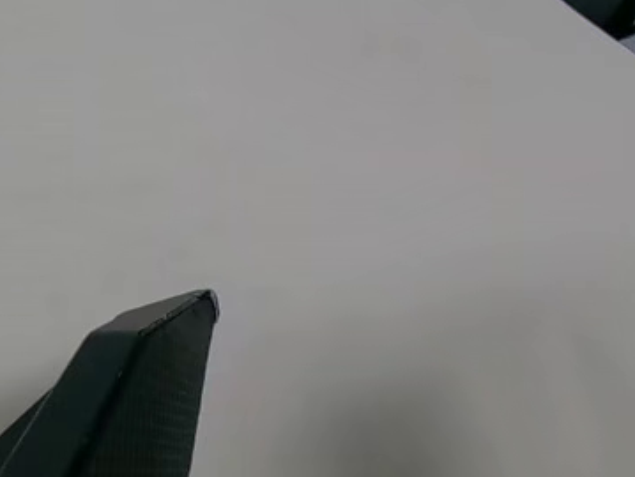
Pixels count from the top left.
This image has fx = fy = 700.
[request] 7 cm: is the surface at (206,248) farther than that from the camera? Reply YES or NO.
[reply] YES.
[request] From the surface at (388,431), how far is the surface at (333,410)? Answer in cm.
[reply] 1.2 cm.
[request] Tell me the distance from the viewpoint to the surface at (333,410). Answer in cm.
[reply] 13.8 cm.
[request] how about the surface at (382,431), is it farther than 17 cm from the camera
Reply YES or NO.
[reply] NO.
